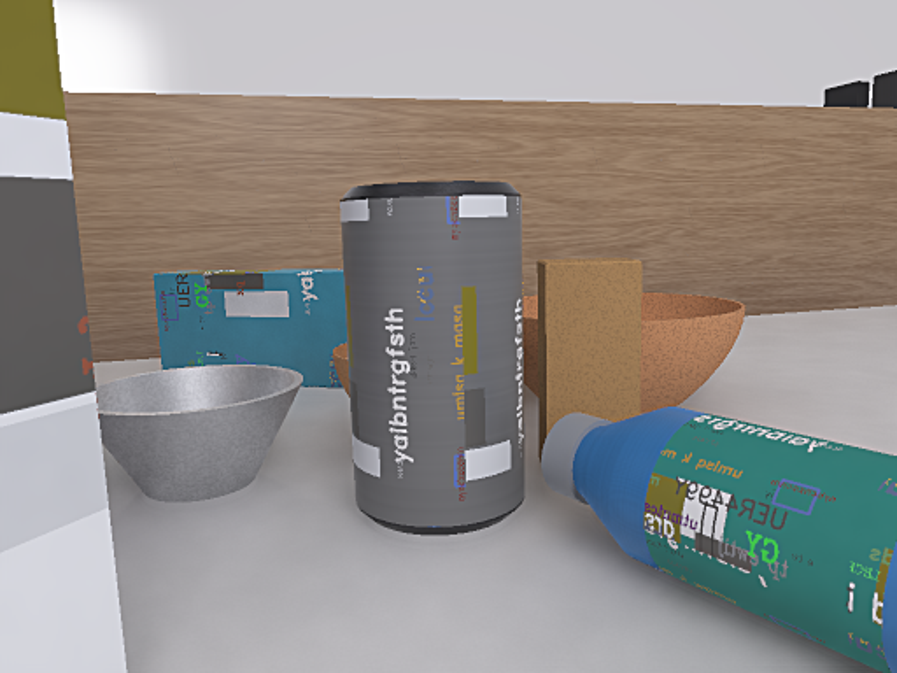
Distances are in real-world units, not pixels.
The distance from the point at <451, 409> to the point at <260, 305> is 285 mm.
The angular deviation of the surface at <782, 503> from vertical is 36°.
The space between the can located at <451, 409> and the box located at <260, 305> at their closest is 177 mm.
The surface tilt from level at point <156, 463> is 61°.
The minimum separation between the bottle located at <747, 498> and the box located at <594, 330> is 28 mm.
